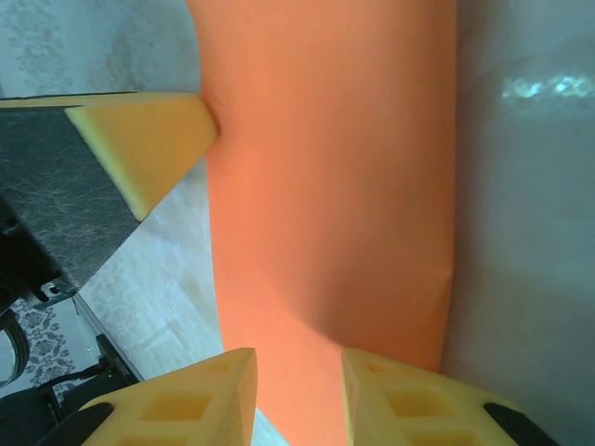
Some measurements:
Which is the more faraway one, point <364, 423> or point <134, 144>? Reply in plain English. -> Point <134, 144>, I'd say.
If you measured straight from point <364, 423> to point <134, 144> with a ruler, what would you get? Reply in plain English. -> It comes to 0.09 meters.
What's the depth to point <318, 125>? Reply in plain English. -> 0.09 meters or so.
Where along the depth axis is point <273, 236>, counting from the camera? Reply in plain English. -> That's 0.11 meters.
